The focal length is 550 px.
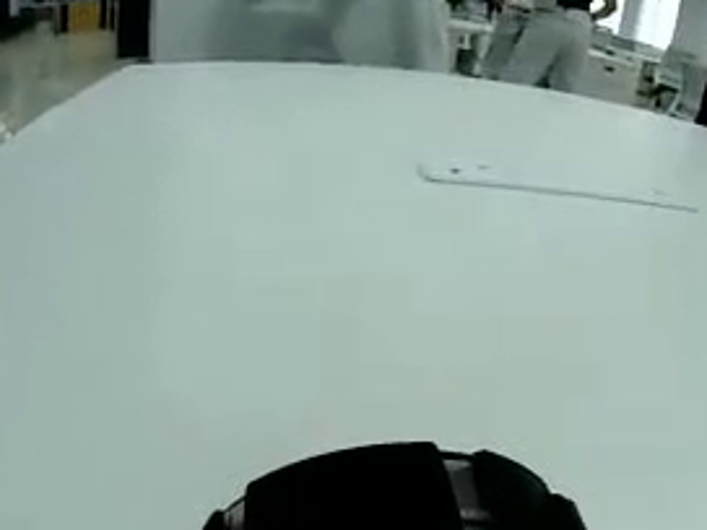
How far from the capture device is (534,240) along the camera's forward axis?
1.242 ft

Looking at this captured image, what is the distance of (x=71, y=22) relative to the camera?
4.830 meters

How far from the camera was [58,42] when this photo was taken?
15.582ft

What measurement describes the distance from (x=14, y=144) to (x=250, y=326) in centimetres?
44.3

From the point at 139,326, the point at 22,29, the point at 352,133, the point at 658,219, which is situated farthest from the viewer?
the point at 22,29

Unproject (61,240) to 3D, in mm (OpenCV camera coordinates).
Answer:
(-193, -20, 327)

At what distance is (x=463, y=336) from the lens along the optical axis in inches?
10.53

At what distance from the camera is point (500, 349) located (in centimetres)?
26.0

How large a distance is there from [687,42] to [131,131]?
254.87 inches

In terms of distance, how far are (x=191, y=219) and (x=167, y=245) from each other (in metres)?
0.037

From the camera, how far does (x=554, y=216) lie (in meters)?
0.421

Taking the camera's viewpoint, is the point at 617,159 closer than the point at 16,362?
No

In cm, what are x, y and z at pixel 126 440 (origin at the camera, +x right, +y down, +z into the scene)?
(-8.9, 6.4, 19.2)

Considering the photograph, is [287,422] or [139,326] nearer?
[287,422]

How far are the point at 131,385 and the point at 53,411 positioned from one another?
37mm

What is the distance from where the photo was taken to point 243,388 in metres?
0.224

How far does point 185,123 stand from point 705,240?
0.540 meters

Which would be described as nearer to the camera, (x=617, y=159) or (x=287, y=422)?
(x=287, y=422)

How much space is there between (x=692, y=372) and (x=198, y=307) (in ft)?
0.868

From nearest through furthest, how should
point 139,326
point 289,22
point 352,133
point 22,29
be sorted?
1. point 139,326
2. point 352,133
3. point 289,22
4. point 22,29

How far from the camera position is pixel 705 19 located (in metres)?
4.851

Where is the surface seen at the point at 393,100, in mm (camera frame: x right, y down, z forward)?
(52, -233, 752)

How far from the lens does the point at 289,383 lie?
0.228m
